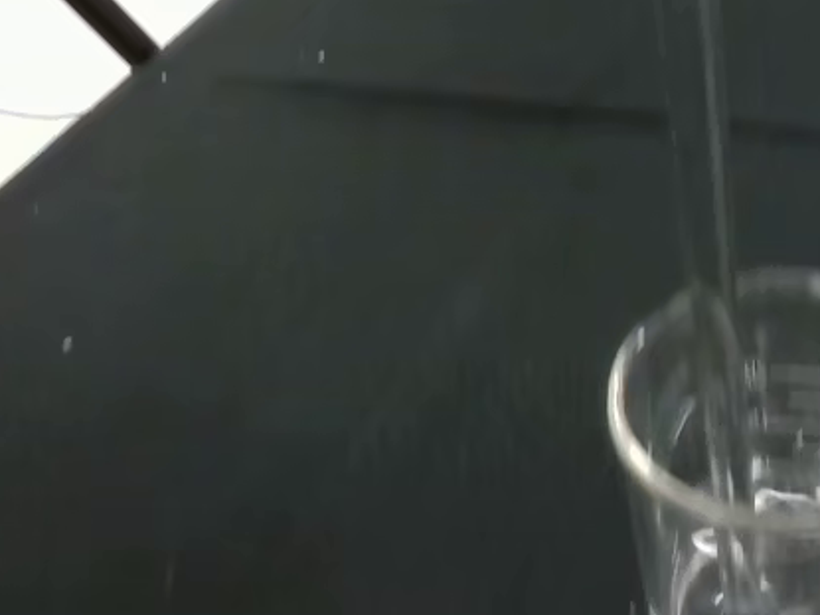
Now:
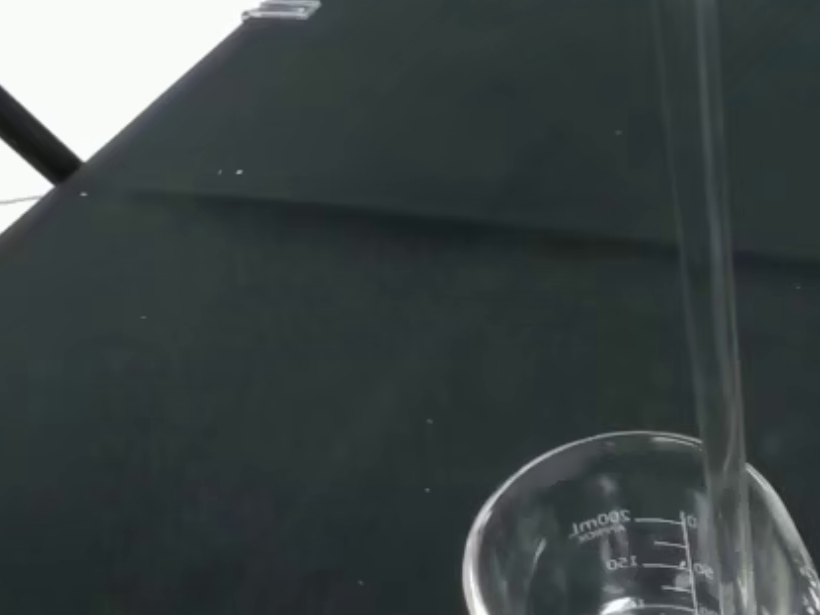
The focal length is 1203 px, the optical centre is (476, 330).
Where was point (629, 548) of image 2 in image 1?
[767, 399]
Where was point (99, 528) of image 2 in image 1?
[198, 396]
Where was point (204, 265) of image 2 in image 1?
[291, 146]
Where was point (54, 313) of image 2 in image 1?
[141, 191]
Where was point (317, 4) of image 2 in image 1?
out of view
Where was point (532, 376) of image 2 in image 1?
[634, 255]
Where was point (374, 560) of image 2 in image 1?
[478, 429]
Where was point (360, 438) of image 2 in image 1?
[458, 313]
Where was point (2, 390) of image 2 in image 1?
[93, 264]
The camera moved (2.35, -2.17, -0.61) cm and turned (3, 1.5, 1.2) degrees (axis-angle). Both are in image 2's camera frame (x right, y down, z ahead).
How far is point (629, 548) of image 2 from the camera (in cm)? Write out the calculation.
In image 1: (767, 399)
Lens distortion: small
With the camera's turn undone = (767, 399) rotated by (-3, -1.5, -1.2) degrees = (737, 456)
Shift in x = 737 - 629 = 108 px
Pixels from centre = 737 - 476 = 261 px
Depth = (focal length · move right - pixels from centre · move ahead) / shift = (1203 · 2.35 - 261 · (-0.61)) / 108 = (2827.05 - (-159.21)) / 108 = 2986.26 / 108 = 27.7 cm
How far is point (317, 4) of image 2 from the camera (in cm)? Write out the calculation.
In image 1: out of view, so can't triangulate
Depth by eye ≈ 71.2 cm
